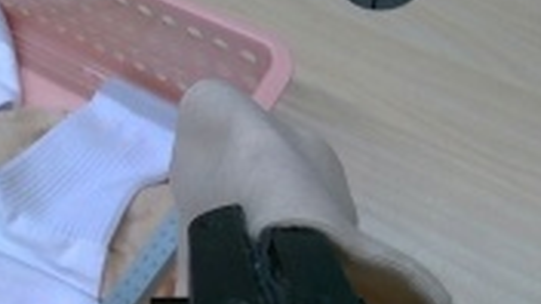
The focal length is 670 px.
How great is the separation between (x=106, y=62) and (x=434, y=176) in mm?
196

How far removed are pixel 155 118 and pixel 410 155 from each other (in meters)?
0.14

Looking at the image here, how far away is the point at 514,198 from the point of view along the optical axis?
0.35 meters

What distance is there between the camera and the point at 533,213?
1.131 feet

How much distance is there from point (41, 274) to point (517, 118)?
10.25 inches

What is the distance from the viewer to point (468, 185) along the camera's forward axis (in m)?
0.35

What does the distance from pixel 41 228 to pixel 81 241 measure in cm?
2.1

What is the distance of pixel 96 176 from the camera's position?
0.34 meters

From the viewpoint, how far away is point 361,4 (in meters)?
0.43

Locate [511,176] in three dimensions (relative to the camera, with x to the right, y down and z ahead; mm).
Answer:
(121, 14, 356)

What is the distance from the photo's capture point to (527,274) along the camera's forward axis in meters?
0.33

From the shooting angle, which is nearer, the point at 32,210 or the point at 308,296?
the point at 308,296

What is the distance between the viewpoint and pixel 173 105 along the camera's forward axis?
37.8cm

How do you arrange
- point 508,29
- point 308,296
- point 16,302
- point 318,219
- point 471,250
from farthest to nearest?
point 508,29 > point 471,250 > point 16,302 > point 318,219 > point 308,296

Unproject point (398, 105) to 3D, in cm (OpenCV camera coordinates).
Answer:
(6.8, -2.4, 38.1)

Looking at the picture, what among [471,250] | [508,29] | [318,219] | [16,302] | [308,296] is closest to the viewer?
[308,296]

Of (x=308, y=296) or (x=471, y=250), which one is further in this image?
(x=471, y=250)

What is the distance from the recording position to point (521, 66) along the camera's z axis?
392 millimetres

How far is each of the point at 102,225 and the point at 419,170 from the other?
0.17m

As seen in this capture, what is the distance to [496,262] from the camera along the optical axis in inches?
13.06

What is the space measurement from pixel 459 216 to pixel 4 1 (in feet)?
0.97

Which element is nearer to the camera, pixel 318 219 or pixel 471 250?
pixel 318 219

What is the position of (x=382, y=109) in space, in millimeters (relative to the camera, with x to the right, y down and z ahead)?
(60, -23, 380)
